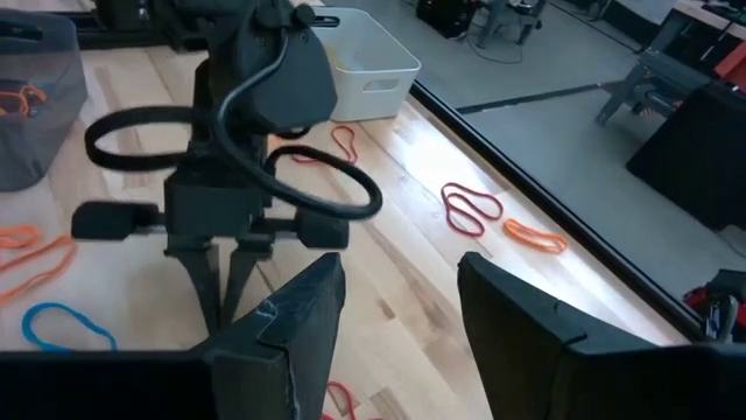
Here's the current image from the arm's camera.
Measured at the fingertips, my distance to the white basket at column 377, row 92 is 44.0 centimetres.
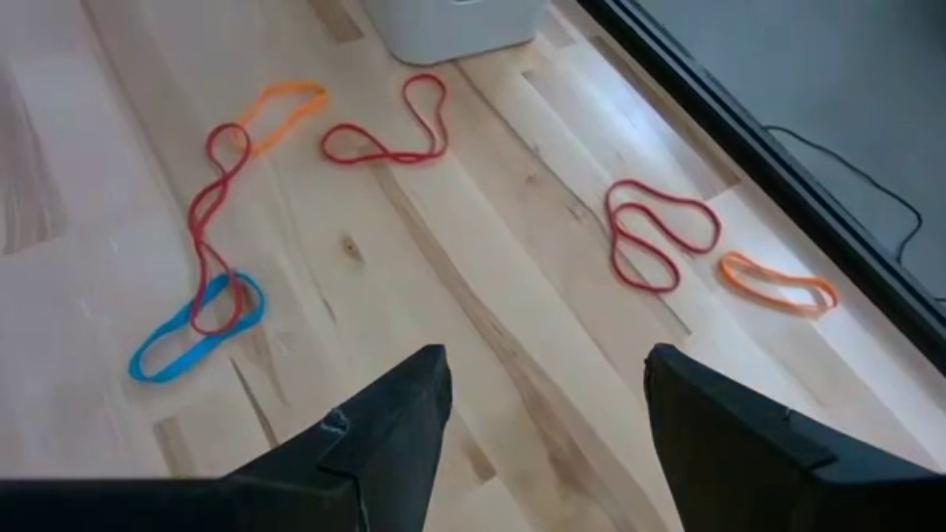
Measured at the fingertips, my distance to the white basket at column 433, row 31 is 32.2 centimetres.
